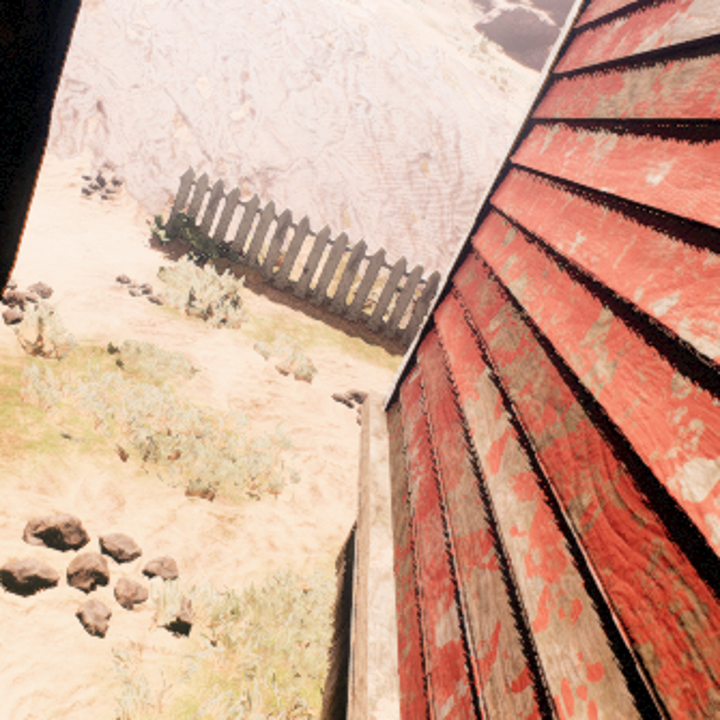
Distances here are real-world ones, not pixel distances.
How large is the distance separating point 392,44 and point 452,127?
2458 mm

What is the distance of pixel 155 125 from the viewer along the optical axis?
10166 mm

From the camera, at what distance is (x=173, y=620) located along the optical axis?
3118 millimetres

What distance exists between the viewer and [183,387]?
5397 mm

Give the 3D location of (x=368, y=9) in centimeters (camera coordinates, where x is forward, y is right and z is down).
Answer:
(1489, 15, -785)

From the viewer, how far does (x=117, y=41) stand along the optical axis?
10757 millimetres

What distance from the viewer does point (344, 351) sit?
785cm

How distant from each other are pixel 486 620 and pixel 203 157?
9.73 meters

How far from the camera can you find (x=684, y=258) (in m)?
1.53

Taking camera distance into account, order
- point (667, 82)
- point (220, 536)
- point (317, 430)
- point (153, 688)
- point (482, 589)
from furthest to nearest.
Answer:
point (317, 430) > point (220, 536) > point (153, 688) > point (667, 82) > point (482, 589)

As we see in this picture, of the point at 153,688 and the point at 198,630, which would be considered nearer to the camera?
the point at 153,688

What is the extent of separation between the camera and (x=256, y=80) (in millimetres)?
11798

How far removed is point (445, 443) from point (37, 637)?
1889 millimetres

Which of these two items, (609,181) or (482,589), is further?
(609,181)

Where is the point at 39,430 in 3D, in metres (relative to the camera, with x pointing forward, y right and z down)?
(4.05, -1.99, 0.44)

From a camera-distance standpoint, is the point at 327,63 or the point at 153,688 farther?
the point at 327,63

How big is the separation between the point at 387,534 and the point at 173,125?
30.4 ft

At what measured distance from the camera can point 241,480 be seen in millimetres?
4440

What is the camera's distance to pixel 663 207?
66.2 inches

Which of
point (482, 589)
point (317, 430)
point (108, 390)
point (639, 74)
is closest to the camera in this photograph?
point (482, 589)

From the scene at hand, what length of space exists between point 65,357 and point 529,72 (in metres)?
17.6

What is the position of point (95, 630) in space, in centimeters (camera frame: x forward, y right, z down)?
(299, -117, 118)

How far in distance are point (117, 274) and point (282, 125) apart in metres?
5.64
